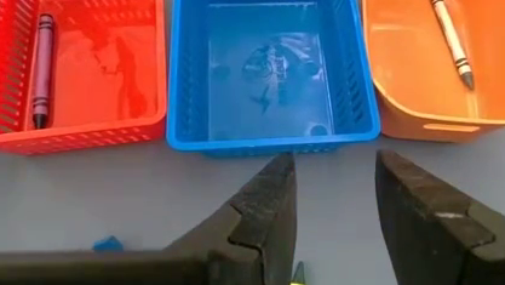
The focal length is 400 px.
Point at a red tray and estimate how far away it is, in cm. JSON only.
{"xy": [110, 61], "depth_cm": 27.6}
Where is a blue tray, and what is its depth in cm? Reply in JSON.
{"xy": [271, 35], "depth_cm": 29.7}
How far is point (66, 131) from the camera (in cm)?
19.7
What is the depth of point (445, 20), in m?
0.308
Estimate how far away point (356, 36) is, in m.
0.238
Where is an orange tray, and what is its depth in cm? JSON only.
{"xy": [501, 36], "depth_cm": 27.0}
